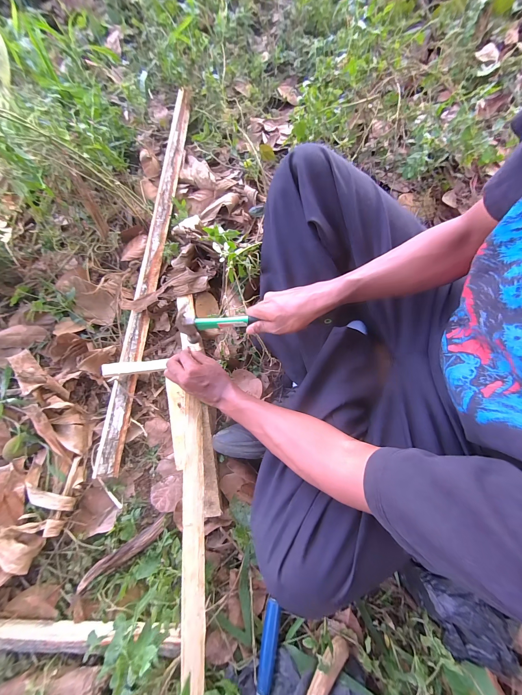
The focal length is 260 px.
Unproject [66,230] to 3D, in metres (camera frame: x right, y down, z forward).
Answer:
(-0.487, -0.293, 0.641)

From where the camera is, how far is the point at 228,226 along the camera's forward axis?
2.096ft

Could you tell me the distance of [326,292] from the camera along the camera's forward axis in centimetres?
35.6

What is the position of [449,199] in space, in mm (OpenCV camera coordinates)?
(532, -416, 719)

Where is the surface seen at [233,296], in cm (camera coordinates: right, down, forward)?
(-6.1, -11.5, 57.2)

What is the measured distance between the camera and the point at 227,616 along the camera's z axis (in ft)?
1.386

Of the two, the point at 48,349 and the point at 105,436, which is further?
the point at 48,349

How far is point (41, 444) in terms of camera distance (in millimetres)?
488

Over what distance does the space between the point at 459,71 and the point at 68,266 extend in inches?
50.29

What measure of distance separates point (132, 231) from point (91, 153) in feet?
0.536

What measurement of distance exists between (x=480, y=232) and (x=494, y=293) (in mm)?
103

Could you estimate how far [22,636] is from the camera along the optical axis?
402 millimetres

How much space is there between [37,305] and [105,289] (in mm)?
130

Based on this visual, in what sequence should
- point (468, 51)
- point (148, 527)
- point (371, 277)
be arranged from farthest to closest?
point (468, 51) > point (148, 527) > point (371, 277)

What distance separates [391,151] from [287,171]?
0.584m

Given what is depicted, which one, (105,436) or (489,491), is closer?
(489,491)

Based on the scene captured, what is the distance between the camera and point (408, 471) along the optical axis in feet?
0.745

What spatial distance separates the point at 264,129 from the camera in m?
0.744

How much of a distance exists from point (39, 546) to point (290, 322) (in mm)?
556

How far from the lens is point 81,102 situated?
61.0 centimetres

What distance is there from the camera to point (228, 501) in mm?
479

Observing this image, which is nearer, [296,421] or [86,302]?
[296,421]

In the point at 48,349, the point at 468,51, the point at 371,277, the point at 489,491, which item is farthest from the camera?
the point at 468,51
